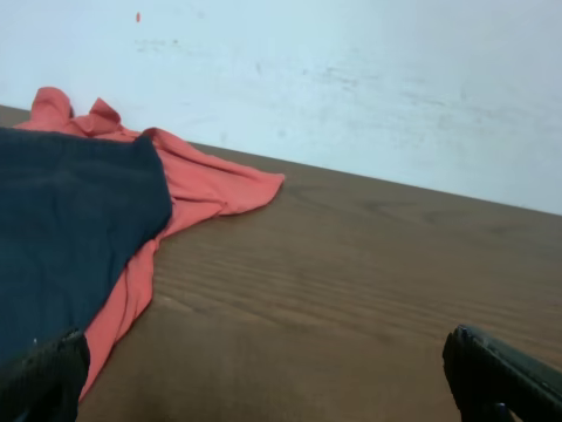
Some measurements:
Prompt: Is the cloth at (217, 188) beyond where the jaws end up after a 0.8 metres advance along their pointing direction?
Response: No.

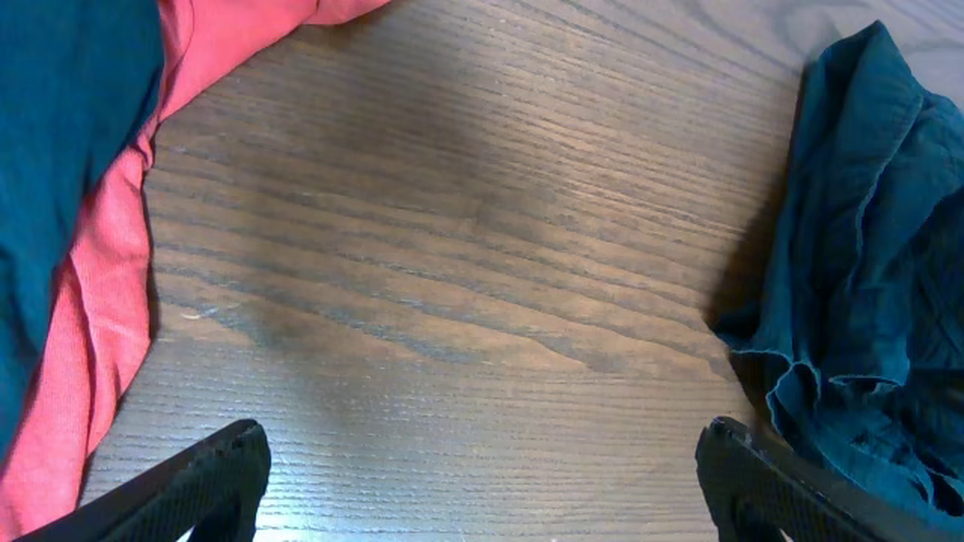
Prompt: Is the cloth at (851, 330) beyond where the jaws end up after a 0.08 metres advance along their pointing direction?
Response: Yes.

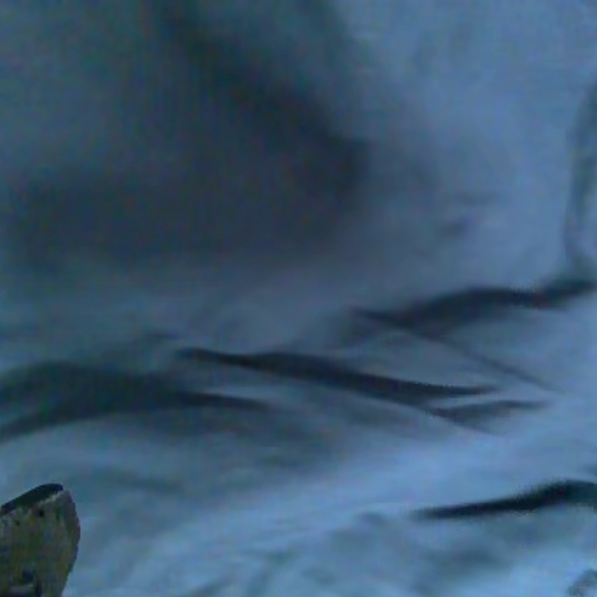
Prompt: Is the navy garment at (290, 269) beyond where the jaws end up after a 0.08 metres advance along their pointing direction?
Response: Yes.

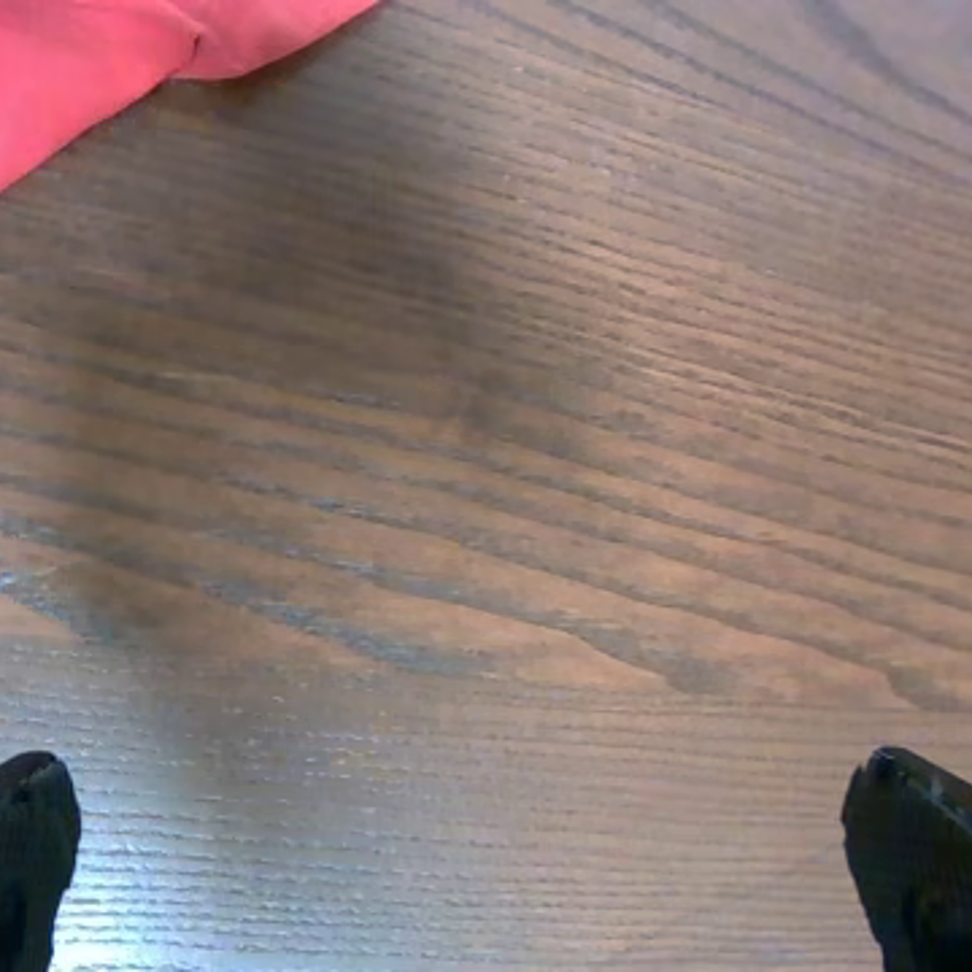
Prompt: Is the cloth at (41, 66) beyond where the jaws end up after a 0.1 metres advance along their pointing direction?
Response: Yes.

